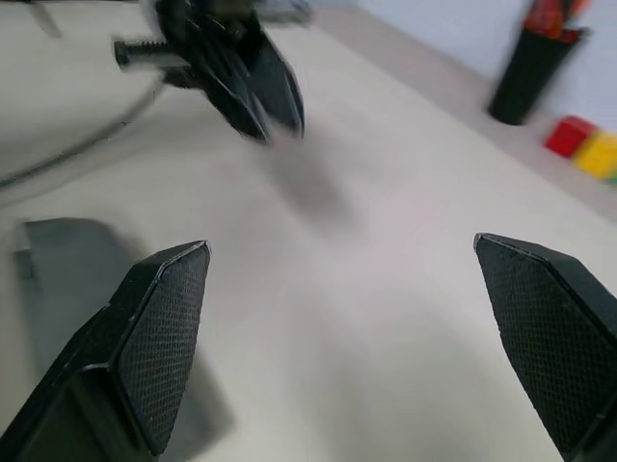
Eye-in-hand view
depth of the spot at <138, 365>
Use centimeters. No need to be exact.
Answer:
6 cm
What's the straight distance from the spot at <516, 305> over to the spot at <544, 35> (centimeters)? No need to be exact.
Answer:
51 cm
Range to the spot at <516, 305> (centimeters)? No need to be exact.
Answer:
8 cm
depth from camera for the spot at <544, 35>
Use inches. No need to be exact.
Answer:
18 in
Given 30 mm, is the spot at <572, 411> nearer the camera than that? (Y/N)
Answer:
N
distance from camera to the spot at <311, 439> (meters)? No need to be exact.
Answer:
0.20 m
